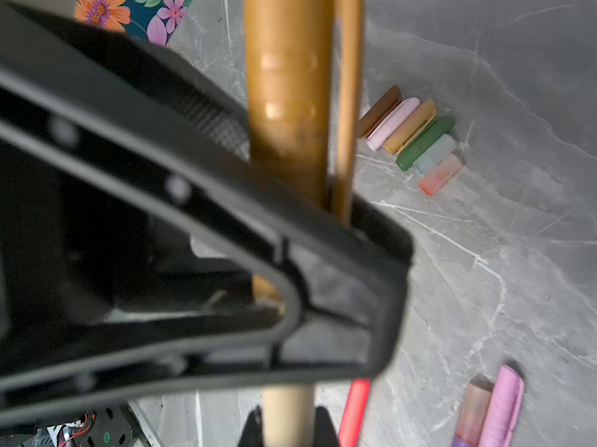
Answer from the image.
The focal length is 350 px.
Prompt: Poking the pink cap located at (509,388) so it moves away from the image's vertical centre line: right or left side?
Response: left

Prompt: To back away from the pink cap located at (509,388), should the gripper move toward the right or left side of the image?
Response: left

